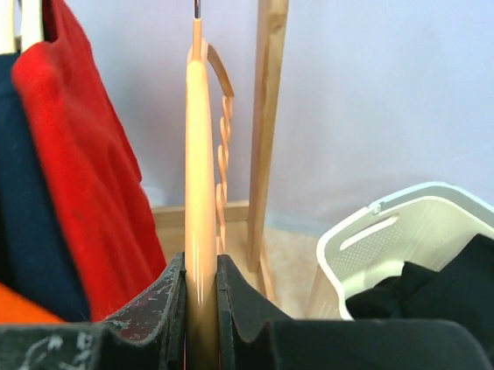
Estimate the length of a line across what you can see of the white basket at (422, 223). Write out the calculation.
Physical span ≈ 26.6 cm
Edges: (313, 288), (475, 196)
Span in the image = √((475 − 313)² + (288 − 196)²) = 186 px
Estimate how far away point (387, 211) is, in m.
0.51
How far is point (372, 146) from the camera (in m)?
0.56
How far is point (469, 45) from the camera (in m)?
0.41
